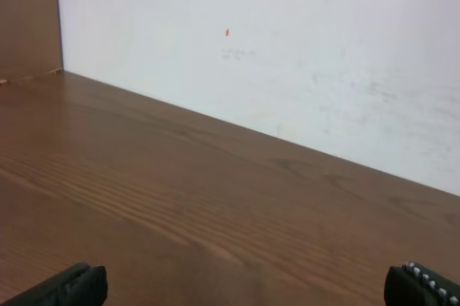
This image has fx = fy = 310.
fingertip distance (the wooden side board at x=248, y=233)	27.7 centimeters
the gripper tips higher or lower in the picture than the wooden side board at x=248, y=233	lower
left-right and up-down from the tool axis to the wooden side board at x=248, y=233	left: 0.1 centimeters and down: 15.6 centimeters
